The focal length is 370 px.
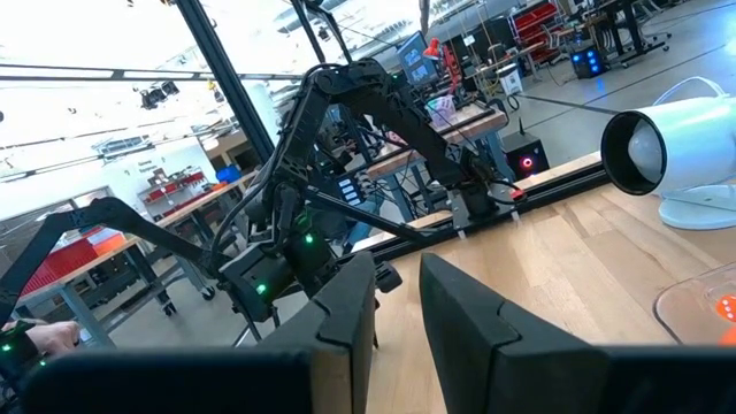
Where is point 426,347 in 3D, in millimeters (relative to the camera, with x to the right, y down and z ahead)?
(78, 186, 486)

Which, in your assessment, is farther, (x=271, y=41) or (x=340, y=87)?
(x=271, y=41)

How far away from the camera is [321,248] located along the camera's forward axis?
466 millimetres

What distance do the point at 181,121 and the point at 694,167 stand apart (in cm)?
552.4

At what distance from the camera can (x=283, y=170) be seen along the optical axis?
0.439m

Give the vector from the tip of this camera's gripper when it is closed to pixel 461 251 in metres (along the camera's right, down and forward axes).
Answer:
(0.166, 0.067, 0.584)

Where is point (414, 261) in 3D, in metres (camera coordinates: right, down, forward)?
(0.096, 0.112, 0.742)

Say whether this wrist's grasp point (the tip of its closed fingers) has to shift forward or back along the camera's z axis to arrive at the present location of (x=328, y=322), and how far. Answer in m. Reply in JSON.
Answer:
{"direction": "back", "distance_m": 0.045}

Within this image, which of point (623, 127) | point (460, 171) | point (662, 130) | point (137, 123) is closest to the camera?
point (662, 130)

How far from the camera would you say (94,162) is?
432.4 cm

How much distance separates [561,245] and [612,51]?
6.269 m

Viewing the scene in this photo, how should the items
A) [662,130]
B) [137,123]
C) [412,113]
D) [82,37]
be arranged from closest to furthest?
[662,130]
[412,113]
[82,37]
[137,123]

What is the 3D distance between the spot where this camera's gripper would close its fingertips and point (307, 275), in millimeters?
364

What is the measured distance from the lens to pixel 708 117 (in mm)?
409

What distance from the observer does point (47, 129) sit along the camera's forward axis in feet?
13.317

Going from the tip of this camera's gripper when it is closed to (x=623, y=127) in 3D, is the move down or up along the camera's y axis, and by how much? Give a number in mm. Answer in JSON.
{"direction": "up", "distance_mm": 119}

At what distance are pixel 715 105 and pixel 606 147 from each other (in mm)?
113

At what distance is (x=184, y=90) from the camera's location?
16.405ft

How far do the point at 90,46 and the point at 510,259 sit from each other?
200.55 inches

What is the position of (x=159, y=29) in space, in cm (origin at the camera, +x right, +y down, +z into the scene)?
(-246.3, -209.1, 442.0)

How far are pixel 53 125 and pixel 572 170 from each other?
5188mm

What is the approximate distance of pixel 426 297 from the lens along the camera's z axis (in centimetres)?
10.3

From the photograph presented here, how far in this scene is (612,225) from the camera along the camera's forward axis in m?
0.548

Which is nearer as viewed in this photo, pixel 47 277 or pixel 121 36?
pixel 47 277

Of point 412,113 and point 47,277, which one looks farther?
point 47,277

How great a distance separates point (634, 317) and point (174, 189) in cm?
487.8

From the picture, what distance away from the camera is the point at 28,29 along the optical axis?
12.018ft
